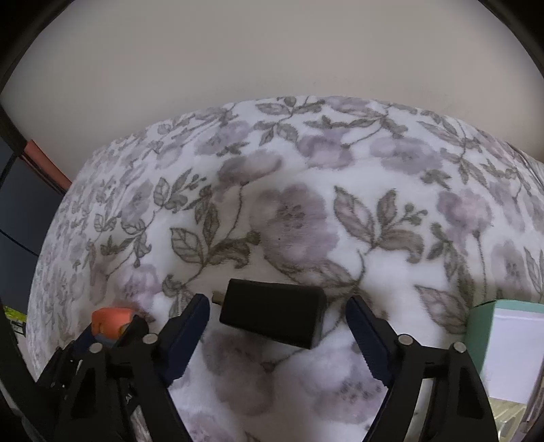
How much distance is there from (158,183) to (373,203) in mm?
241

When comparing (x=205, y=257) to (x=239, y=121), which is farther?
(x=239, y=121)

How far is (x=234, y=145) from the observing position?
21.7 cm

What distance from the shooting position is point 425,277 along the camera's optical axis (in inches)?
4.57

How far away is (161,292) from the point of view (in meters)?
0.159

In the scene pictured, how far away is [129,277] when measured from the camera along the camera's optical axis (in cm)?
17.5

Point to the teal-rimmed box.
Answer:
[476,326]

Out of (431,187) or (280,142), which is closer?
(431,187)

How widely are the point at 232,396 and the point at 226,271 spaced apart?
9.3cm

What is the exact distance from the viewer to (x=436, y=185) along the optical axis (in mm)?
141

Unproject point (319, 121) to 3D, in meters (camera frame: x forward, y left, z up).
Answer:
(0.205, -0.049, 0.133)

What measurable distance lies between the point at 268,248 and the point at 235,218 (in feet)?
0.134

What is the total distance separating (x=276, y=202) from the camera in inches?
6.64

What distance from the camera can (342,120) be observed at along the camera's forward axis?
0.198 meters

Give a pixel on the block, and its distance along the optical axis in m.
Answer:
(111, 319), 0.133 m

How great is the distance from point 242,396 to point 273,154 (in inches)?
8.19

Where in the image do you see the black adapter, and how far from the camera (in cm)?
(272, 314), 9.5 cm

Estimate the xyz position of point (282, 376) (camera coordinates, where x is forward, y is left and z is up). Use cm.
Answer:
(11.3, -0.4, -8.8)

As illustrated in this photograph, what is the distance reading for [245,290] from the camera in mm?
105

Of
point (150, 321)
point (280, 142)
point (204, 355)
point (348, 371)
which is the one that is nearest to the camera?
point (348, 371)
